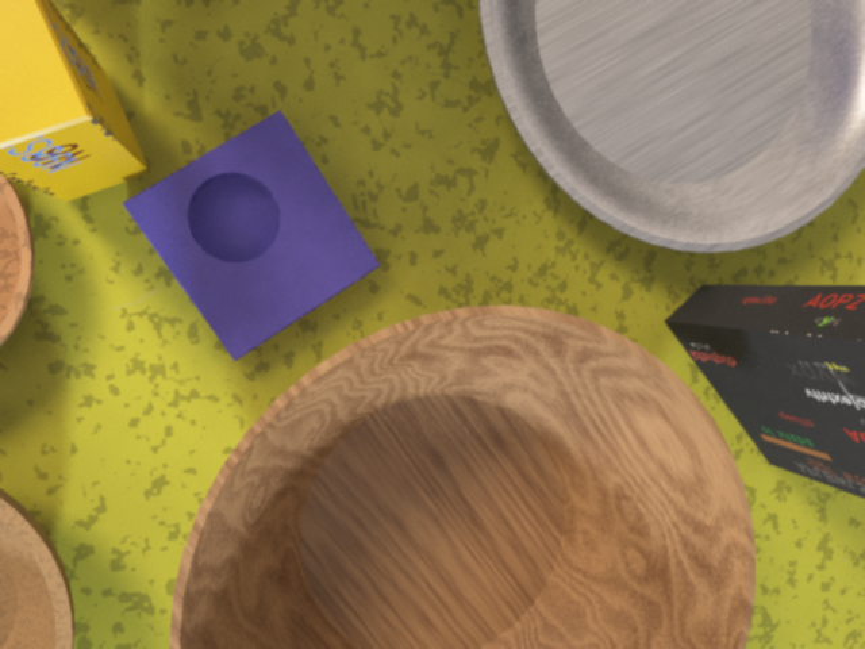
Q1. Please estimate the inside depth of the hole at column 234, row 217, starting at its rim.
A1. approximately 0.9 centimetres

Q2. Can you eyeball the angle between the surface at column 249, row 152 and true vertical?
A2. approximately 90°

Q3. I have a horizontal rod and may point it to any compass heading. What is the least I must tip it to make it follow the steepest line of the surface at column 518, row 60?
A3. approximately 27°

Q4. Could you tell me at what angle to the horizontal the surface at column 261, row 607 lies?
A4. approximately 60°

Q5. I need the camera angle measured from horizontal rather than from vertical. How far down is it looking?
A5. approximately 76°

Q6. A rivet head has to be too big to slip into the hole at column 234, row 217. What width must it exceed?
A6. approximately 2.9 centimetres

